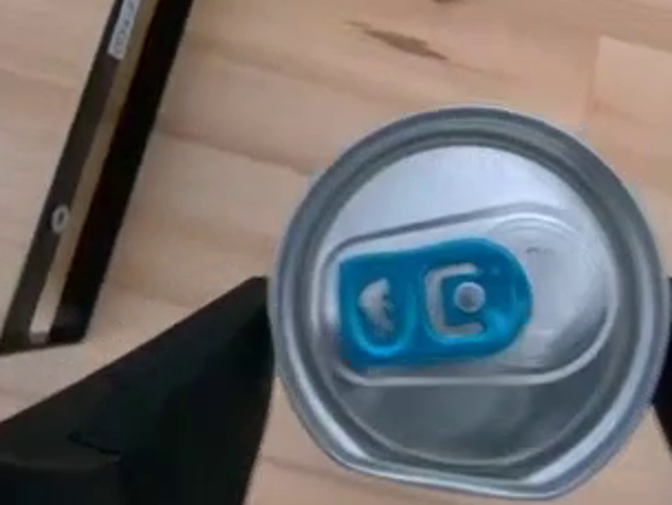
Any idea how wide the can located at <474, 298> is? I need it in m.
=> approx. 0.05 metres
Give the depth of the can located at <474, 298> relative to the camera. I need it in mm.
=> approx. 91 millimetres
